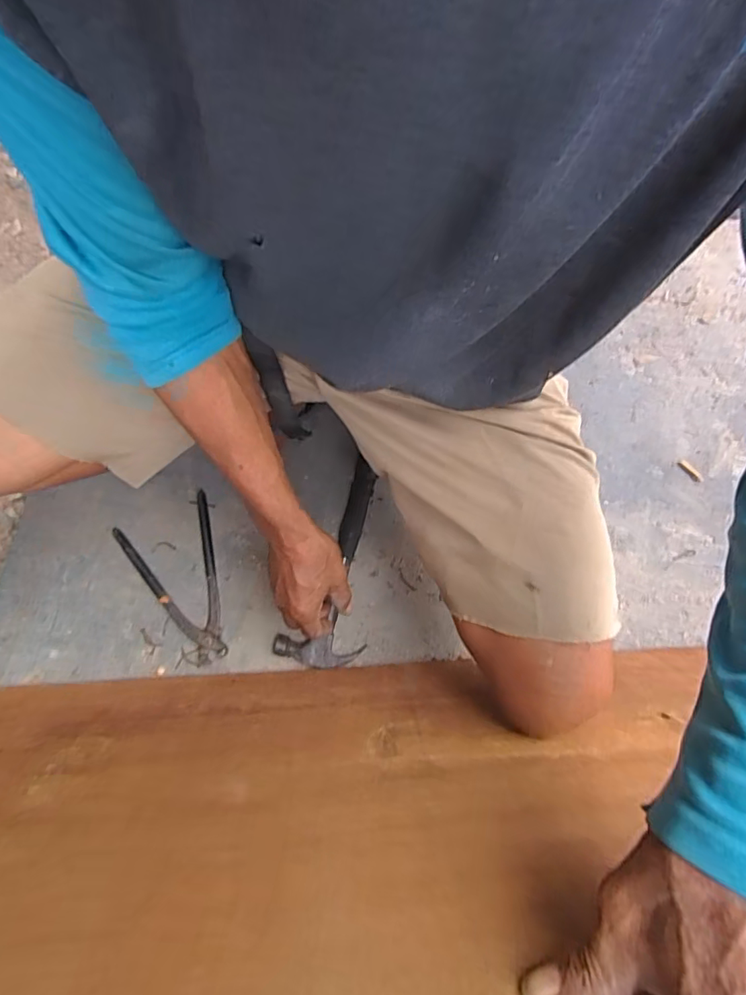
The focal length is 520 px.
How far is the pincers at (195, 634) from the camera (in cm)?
66.4
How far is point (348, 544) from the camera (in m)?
0.68
